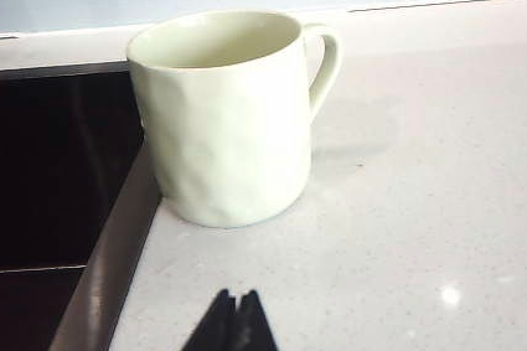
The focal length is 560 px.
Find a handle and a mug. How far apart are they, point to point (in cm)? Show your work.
Handle: pixel (331, 58), depth ≈ 33.9 cm
Mug: pixel (227, 99), depth ≈ 25.2 cm
Gap in the image plane ≈ 5.8 cm
Depth gap = 33.9 - 25.2 = 8.7 cm
Total distance = √(gap in the image plane² + depth gap²) = √(5.8² + 8.7²) = 10.5 cm
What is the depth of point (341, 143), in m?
0.359
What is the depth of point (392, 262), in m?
0.260
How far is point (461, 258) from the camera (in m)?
0.259
